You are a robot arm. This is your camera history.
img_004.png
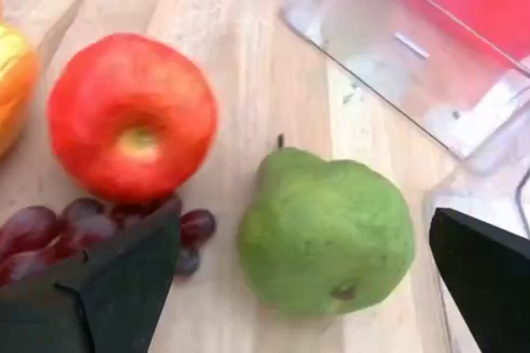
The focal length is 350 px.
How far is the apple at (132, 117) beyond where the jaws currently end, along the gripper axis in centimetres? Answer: Approx. 4.0 cm.
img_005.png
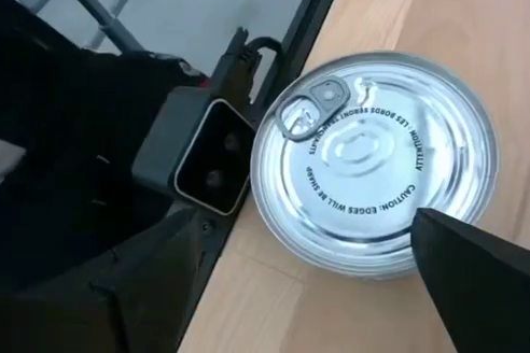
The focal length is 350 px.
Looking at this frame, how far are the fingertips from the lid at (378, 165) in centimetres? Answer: Approximately 2.9 cm.
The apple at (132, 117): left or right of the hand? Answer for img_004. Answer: Should be left.
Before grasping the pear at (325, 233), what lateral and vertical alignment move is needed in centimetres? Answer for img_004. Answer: About 1.0 cm right and 1.6 cm down.
